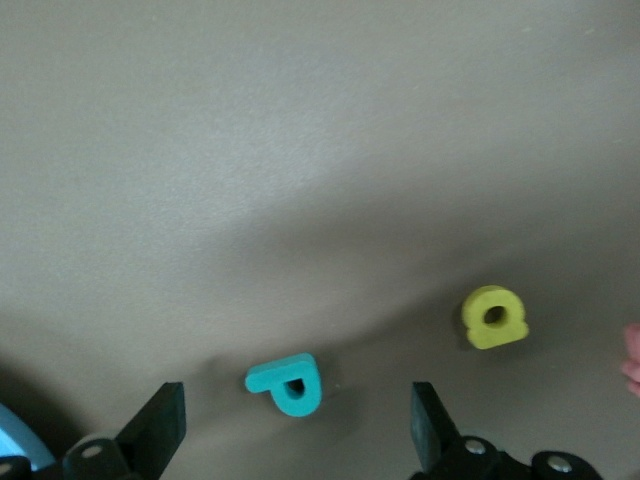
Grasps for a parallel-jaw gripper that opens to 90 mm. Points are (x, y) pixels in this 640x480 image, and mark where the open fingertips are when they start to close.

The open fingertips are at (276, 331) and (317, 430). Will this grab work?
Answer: Yes

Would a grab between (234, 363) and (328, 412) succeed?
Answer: Yes

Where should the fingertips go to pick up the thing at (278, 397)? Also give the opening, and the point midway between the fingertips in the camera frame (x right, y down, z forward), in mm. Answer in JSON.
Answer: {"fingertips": [[273, 336], [298, 431]], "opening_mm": 47, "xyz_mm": [-17, 64, 176]}

